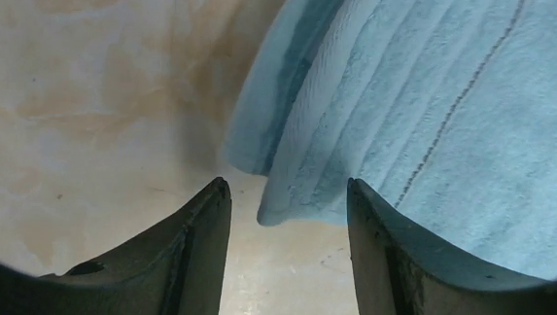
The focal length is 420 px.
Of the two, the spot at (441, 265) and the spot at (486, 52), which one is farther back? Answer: the spot at (486, 52)
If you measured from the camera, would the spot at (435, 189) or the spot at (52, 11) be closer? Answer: the spot at (52, 11)
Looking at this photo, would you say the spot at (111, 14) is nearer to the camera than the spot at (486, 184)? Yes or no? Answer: yes
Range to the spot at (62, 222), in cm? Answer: 14.5 cm
